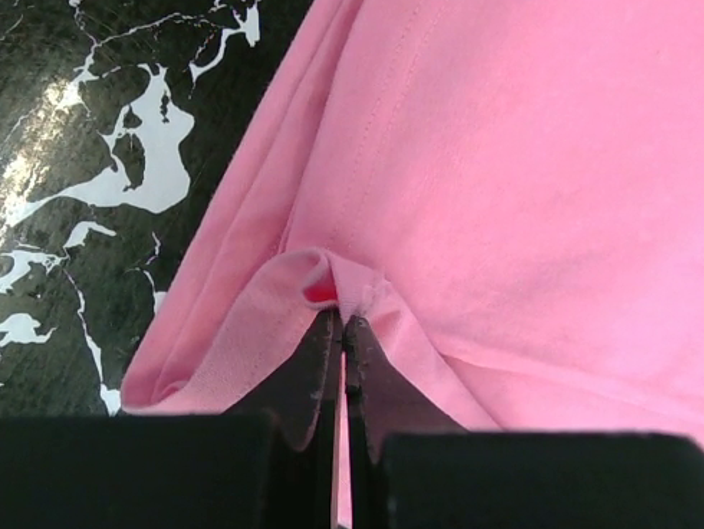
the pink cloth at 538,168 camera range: 7.2 in
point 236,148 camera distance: 6.3 in
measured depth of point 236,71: 6.1 in
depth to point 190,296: 6.6 in
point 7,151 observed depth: 5.7 in
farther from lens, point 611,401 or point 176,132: point 611,401
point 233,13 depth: 5.9 in
